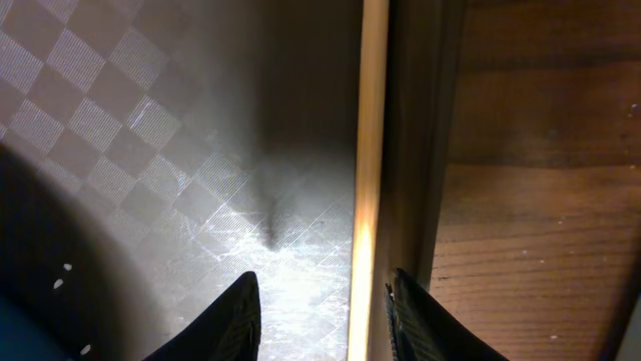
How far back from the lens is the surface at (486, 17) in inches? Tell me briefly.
3 inches or so.
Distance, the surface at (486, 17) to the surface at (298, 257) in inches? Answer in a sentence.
It's about 4 inches.
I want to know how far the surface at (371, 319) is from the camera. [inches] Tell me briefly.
Depth: 5 inches.
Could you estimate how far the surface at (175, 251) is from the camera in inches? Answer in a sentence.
The camera is 4 inches from the surface at (175, 251).
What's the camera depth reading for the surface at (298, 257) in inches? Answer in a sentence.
Its depth is about 4 inches.
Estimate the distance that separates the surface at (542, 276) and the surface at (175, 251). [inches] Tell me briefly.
~5 inches
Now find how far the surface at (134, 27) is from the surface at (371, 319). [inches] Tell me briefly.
Just about 5 inches.
